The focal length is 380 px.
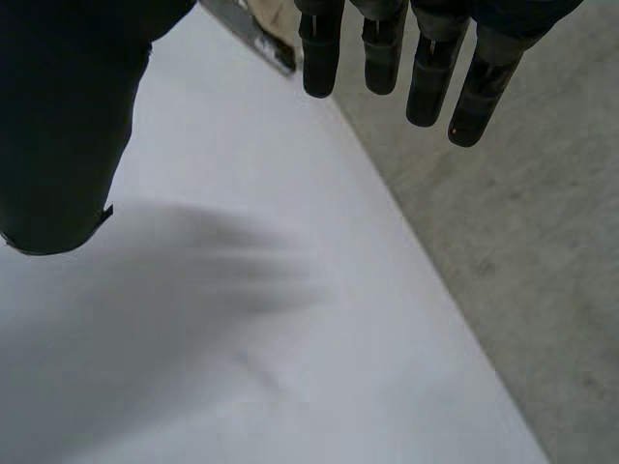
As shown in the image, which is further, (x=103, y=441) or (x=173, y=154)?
(x=173, y=154)

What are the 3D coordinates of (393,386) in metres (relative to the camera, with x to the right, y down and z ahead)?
(0.071, 0.128, 0.308)

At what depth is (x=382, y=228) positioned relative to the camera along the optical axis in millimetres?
535

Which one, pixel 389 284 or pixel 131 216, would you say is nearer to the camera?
pixel 131 216

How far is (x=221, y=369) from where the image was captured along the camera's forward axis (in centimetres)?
18.9

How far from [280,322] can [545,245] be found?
50.0 cm

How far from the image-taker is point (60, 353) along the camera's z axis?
0.138 m

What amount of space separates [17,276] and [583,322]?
651mm

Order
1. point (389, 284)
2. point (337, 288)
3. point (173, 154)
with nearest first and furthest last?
point (173, 154), point (337, 288), point (389, 284)

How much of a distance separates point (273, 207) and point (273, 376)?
0.481ft

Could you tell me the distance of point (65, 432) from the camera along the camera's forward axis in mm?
126

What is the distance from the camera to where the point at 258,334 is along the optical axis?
221 millimetres

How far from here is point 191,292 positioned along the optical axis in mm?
200

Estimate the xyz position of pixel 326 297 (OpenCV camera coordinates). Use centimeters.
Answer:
(1.6, 5.4, 30.4)

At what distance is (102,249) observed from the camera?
0.572ft

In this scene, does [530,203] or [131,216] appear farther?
[530,203]

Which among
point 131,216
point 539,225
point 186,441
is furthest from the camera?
point 539,225

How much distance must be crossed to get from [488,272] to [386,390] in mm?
393

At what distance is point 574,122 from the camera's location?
22.11 inches

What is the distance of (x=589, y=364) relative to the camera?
0.530 m

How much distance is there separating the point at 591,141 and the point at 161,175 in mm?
602

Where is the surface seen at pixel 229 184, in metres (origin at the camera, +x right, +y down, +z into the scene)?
(-0.058, -0.034, 0.288)

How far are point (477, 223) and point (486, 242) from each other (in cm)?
3.3
